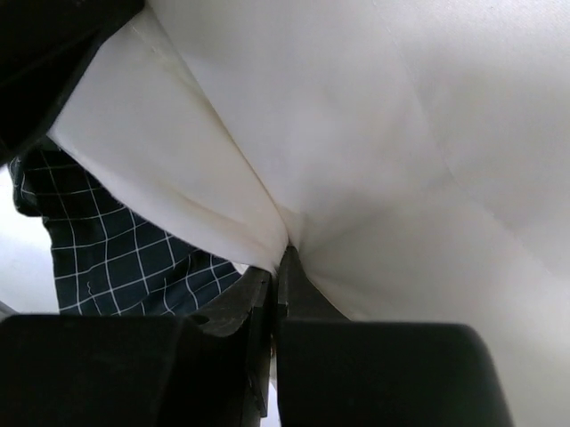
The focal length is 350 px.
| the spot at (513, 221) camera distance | 12.4 cm |
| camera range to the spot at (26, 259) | 27.5 cm |
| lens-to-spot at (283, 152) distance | 13.6 cm |
